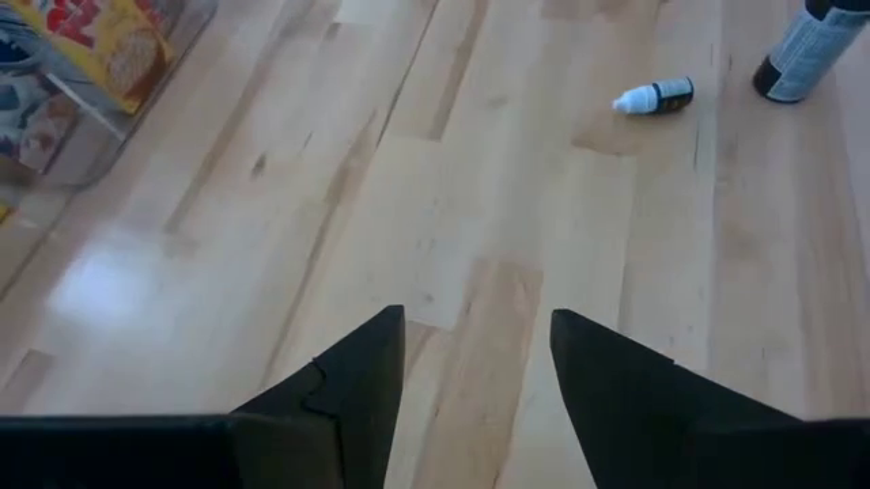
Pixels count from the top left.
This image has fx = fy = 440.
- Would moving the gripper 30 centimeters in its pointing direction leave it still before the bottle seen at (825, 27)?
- No
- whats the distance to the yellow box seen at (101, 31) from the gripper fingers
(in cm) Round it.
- ~38 centimeters
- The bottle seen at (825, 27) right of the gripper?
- Yes
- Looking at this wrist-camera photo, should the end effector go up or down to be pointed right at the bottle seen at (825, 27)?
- Up
